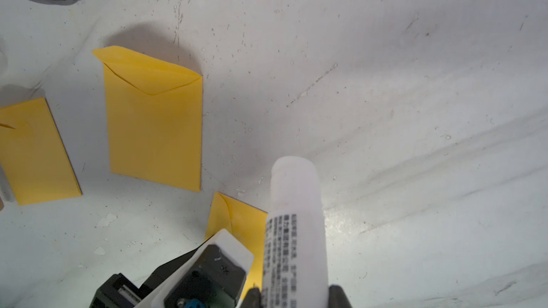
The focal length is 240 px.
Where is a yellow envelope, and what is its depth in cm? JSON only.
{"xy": [152, 88], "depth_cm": 23.9}
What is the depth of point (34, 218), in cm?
31.8
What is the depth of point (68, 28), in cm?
24.2
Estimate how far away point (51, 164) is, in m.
0.289
